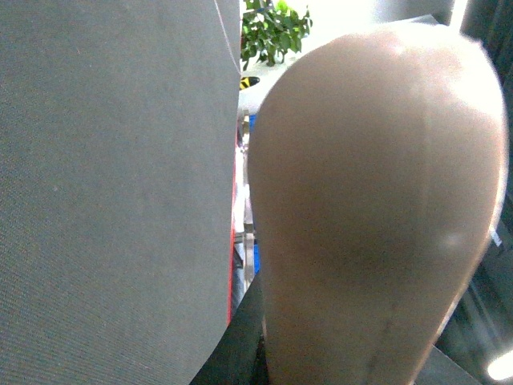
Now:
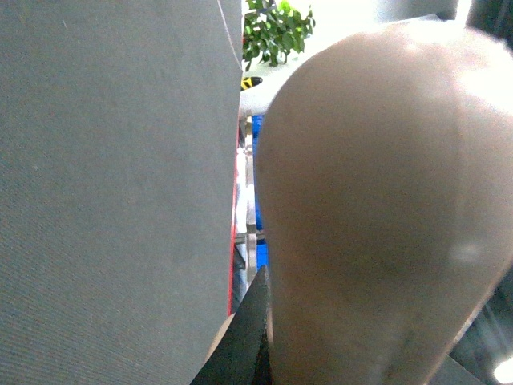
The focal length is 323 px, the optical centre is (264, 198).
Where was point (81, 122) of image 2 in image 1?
[92, 141]
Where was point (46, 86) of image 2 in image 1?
[62, 110]
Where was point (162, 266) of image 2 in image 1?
[166, 273]
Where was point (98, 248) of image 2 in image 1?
[110, 259]
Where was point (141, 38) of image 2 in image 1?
[145, 53]
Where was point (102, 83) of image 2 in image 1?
[110, 102]
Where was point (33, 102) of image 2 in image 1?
[51, 127]
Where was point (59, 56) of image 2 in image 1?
[73, 81]
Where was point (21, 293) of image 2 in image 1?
[45, 305]
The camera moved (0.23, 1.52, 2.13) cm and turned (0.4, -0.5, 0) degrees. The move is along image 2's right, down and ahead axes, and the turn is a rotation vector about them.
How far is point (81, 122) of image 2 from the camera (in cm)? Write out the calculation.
Match in image 1: (92, 141)
Lens distortion: small
Corrected for the turn = (92, 141) rotated by (-0.4, 0.5, 0) degrees = (96, 144)
Shift in y = 144 - 122 = 22 px
Pixels from centre = 144 - 198 = -54 px
Depth = (focal length × move down - pixels from centre × move ahead) / shift = (323 × 1.52 - (-54) × 2.13) / 22 = (490.96 - (-115.02)) / 22 = 605.98 / 22 = 27.5 cm
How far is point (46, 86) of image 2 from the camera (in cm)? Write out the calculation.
Match in image 1: (62, 110)
Lens distortion: small
Corrected for the turn = (62, 110) rotated by (-0.4, 0.5, 0) degrees = (66, 113)
Shift in y = 113 - 86 = 27 px
Pixels from centre = 113 - 198 = -85 px
Depth = (focal length × move down - pixels from centre × move ahead) / shift = (323 × 1.52 - (-85) × 2.13) / 27 = (490.96 - (-181.05)) / 27 = 672.01 / 27 = 24.9 cm
